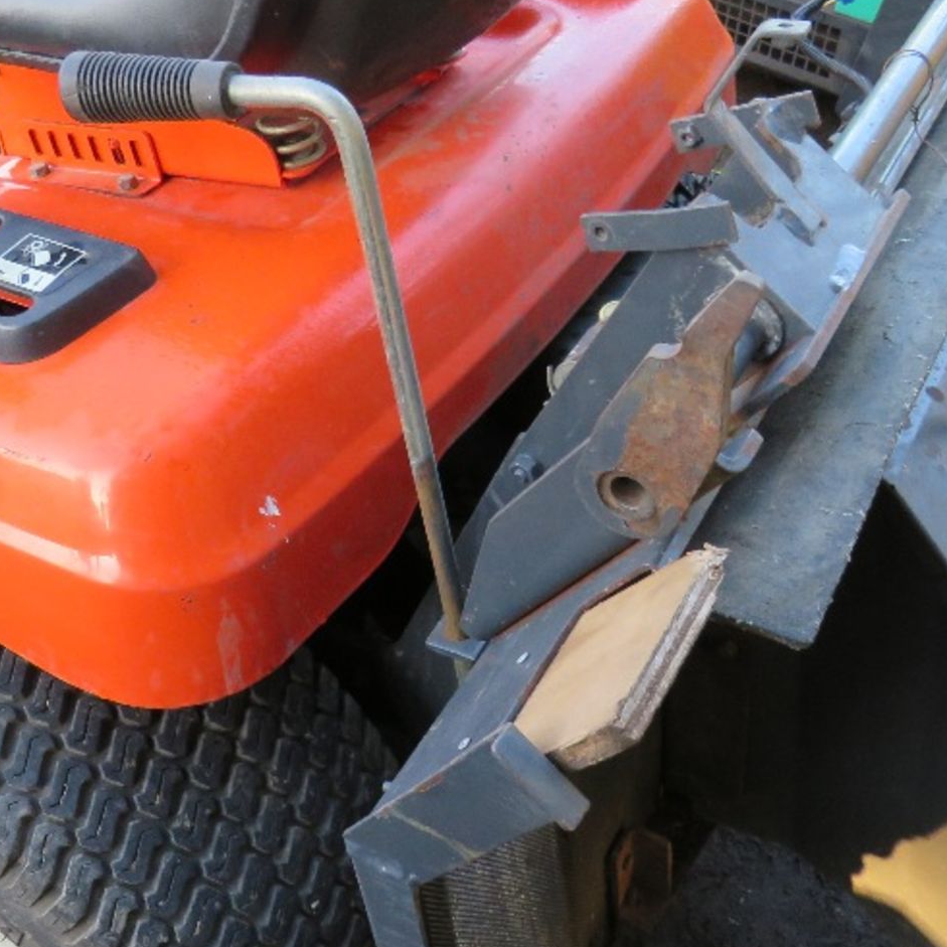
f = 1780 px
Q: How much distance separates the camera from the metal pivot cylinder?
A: It's about 1.62 meters away.
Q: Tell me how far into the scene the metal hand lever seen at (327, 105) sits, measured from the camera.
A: Maybe 1.19 meters.
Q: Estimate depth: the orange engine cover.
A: I'd estimate 1.42 meters.
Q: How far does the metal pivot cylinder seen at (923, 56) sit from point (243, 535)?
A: Straight line: 0.76 meters.
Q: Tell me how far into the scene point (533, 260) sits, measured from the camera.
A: I'd say 1.67 meters.
